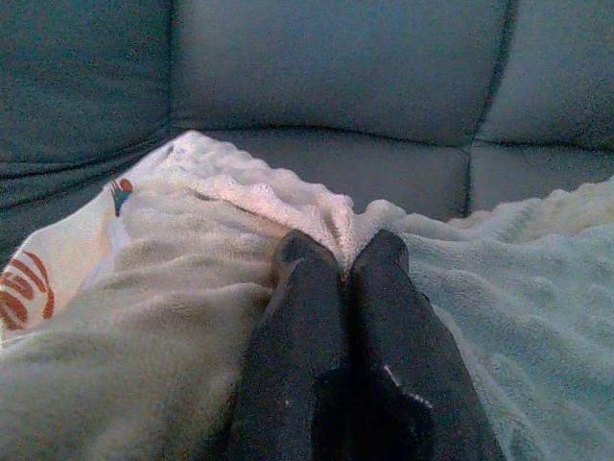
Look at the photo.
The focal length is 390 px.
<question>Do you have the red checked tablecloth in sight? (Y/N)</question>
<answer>N</answer>
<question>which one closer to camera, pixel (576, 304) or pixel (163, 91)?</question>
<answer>pixel (576, 304)</answer>
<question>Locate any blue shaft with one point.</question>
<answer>not found</answer>
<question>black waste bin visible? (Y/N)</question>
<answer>N</answer>
